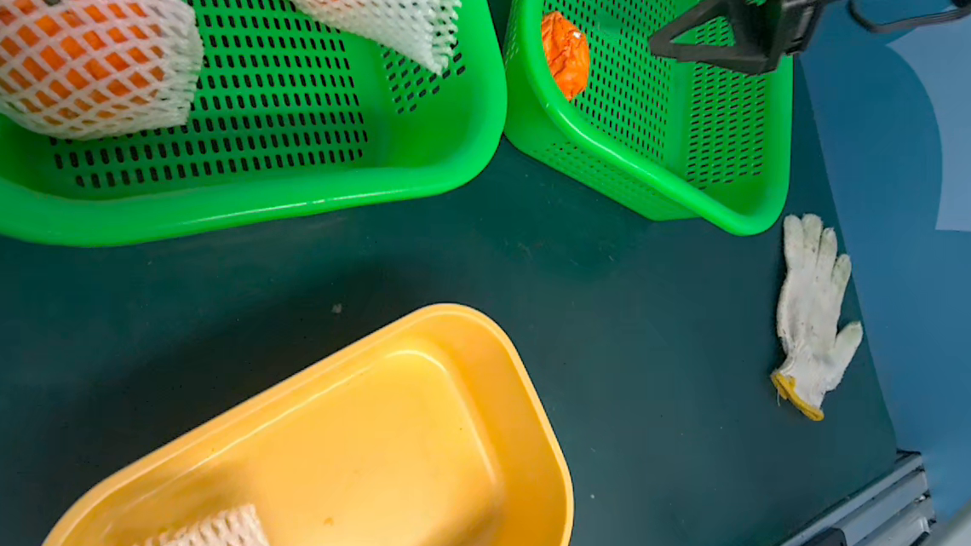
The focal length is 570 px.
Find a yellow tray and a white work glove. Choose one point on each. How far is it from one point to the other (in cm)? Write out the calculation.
Yellow tray: at (394, 458), depth ≈ 34.8 cm
White work glove: at (820, 352), depth ≈ 59.4 cm
Gap in the image plane ≈ 39.7 cm
Depth gap = 59.4 - 34.8 = 24.6 cm
Distance = √(gap in the image plane² + depth gap²) = √(39.7² + 24.6²) = 46.7 cm
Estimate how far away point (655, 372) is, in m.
0.480
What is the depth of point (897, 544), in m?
0.622
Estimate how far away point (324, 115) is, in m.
0.355
